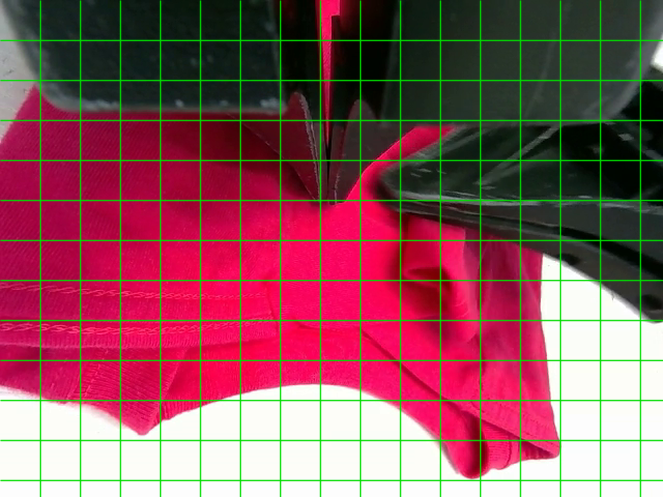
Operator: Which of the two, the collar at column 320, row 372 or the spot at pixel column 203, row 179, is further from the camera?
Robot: The collar at column 320, row 372
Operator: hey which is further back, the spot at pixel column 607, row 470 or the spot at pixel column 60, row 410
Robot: The spot at pixel column 607, row 470
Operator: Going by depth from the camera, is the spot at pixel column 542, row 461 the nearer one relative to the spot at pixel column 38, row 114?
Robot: No
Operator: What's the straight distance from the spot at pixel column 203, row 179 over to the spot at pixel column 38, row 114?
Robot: 0.040 m
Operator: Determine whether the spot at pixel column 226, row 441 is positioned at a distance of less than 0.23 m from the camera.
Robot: Yes
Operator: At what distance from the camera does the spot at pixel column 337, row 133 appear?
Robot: 0.090 m
